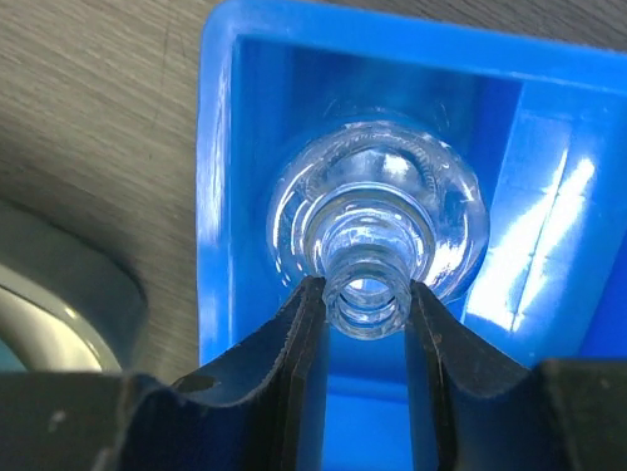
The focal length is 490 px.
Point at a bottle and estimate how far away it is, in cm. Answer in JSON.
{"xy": [378, 209], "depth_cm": 14.5}
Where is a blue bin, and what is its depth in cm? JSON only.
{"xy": [625, 168], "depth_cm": 22.2}
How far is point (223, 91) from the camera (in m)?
0.130
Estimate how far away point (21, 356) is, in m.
0.230
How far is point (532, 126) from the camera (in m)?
0.215
